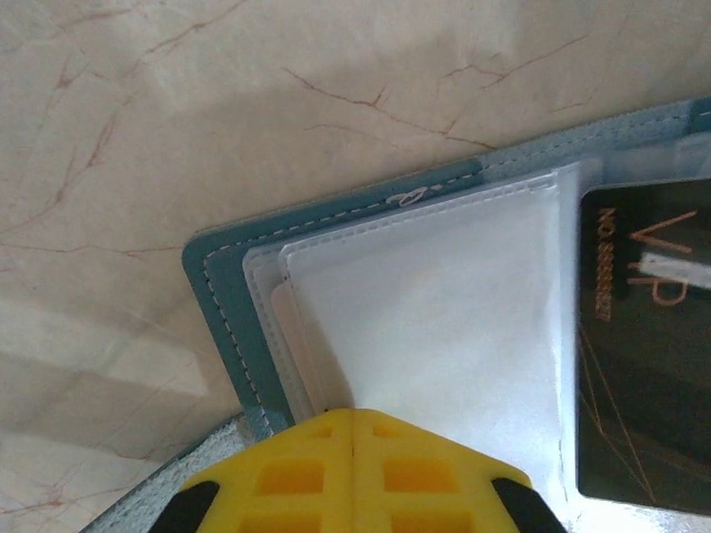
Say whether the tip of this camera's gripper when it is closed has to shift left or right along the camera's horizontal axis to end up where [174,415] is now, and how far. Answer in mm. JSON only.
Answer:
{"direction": "left", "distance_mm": 38}

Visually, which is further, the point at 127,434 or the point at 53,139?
the point at 127,434

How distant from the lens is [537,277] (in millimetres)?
89

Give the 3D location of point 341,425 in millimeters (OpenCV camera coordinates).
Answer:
(-1, 29, 80)

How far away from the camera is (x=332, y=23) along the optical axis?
7.1 cm

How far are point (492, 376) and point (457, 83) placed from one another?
0.06m

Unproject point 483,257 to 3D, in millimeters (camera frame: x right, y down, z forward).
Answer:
(27, -2, 86)

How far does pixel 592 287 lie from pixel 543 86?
0.133ft

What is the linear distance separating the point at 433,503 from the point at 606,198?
0.06 metres

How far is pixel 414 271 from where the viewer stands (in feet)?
0.28

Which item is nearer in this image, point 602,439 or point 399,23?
point 399,23

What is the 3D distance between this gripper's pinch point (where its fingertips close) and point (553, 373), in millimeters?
47

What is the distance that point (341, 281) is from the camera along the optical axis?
0.08 metres

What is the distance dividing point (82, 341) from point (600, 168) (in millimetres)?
105

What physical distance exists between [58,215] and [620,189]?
0.10 meters

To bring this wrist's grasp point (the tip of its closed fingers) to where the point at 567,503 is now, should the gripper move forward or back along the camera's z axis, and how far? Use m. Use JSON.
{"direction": "forward", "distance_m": 0.024}

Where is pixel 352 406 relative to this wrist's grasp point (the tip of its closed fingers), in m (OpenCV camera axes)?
(0.000, -0.005, 0.001)

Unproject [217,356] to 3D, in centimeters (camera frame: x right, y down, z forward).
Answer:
(-2.7, 1.8, 9.0)

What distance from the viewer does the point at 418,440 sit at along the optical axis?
0.07m

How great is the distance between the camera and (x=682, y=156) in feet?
0.27

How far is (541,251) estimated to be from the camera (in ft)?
0.29

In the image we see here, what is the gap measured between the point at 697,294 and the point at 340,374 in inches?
2.65

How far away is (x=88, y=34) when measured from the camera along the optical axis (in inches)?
2.58

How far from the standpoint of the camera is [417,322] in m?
0.09
